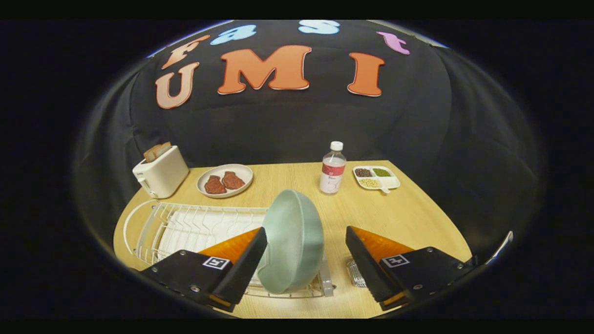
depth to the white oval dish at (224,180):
47.6 centimeters
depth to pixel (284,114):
56.7 centimeters
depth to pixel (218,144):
62.3 centimeters
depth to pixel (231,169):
54.6 centimeters
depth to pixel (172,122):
54.3 centimeters
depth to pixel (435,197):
62.5 centimeters
